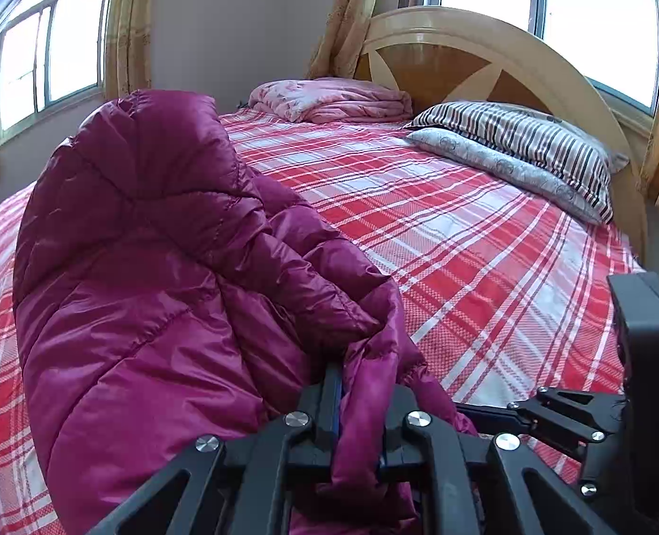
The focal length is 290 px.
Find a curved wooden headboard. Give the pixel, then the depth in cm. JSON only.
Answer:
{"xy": [467, 60], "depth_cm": 75.8}

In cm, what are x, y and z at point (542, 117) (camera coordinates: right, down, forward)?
(55.5, -41.9, 55.1)

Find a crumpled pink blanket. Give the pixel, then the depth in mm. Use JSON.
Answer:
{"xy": [330, 100], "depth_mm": 868}

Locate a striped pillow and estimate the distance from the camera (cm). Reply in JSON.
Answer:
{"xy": [529, 143], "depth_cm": 52.0}

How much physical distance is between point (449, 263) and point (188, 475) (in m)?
0.292

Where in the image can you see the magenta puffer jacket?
(159, 292)

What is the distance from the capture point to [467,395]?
0.569 feet

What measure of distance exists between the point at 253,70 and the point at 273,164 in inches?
70.03

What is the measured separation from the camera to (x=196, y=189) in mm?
132

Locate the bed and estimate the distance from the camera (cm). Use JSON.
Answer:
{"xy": [491, 264], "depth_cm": 29.0}

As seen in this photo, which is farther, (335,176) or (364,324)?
(335,176)

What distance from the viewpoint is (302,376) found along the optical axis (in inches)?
4.74

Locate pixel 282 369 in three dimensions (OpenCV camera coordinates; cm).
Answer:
(-2.1, 4.4, 12.2)

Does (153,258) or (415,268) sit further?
(415,268)

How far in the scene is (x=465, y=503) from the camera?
4.1 centimetres

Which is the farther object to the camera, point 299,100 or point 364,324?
point 299,100

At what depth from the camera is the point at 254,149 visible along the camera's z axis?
60.8cm

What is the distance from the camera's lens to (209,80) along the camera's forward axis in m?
1.589

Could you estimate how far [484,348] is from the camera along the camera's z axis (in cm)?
20.3

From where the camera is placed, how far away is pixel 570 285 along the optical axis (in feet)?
0.888

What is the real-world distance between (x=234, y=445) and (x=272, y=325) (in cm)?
6.6

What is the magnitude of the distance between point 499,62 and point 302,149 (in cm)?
74.8
